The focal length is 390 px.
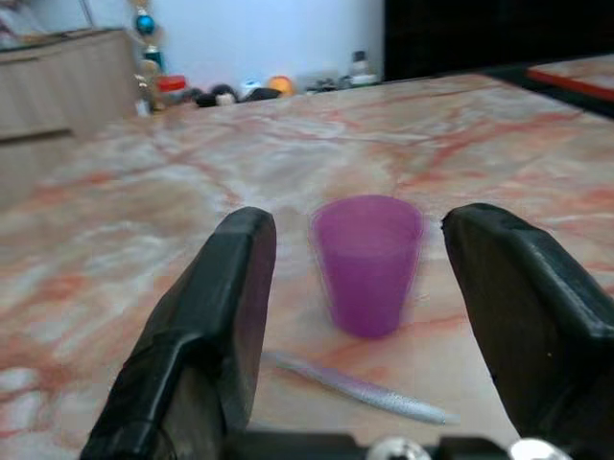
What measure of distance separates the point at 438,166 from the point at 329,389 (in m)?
0.36

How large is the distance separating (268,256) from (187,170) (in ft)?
1.75

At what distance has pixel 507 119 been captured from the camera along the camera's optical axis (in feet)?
2.11

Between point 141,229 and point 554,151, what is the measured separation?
531 millimetres

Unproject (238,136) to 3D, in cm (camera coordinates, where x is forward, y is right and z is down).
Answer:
(71.2, -12.7, -16.8)

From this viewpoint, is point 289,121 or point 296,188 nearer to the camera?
point 296,188

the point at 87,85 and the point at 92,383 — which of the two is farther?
the point at 87,85

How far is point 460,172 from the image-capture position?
0.48m

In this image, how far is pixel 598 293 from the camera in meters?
0.06

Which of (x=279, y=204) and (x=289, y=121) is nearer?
(x=279, y=204)

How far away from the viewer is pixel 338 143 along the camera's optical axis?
0.62 metres

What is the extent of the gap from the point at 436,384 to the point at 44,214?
0.52 meters

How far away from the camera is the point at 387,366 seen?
24.8cm

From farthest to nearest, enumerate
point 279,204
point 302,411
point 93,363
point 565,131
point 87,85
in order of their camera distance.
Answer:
point 87,85
point 565,131
point 279,204
point 93,363
point 302,411

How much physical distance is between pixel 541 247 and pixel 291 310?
0.24 m

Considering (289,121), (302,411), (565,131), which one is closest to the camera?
(302,411)

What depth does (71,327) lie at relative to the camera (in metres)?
0.31

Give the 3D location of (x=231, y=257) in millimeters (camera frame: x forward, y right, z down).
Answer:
(69, -13, 5)

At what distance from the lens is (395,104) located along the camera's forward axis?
0.80 m

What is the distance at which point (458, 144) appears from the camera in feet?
1.85

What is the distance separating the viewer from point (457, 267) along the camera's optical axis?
0.10m

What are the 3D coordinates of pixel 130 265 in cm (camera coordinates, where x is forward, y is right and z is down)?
(37.4, -17.2, 3.8)

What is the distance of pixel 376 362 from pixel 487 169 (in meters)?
0.34
